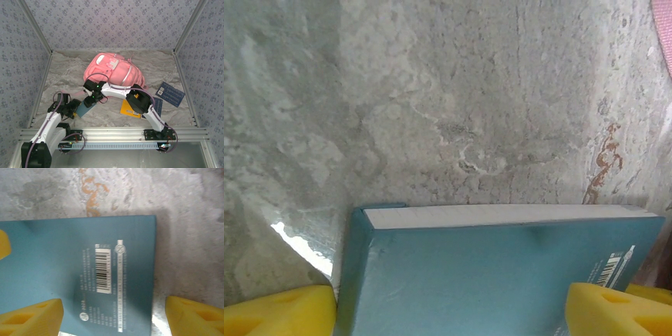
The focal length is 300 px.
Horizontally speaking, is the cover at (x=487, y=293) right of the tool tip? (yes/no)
Yes

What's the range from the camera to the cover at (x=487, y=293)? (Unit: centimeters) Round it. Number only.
10

